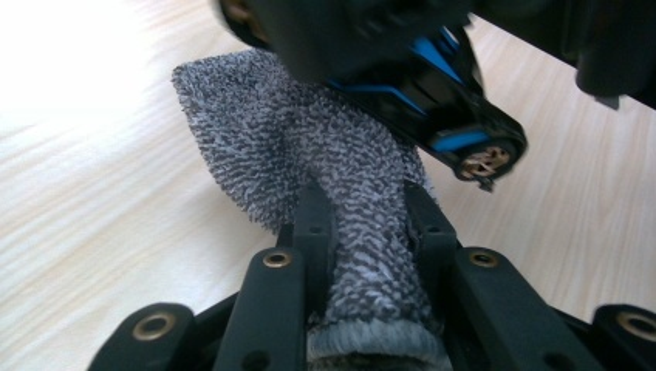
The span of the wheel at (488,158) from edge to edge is 2.0 centimetres.
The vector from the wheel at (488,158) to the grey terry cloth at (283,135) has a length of 7.0 centimetres.
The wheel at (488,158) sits 11.5 centimetres from the camera.
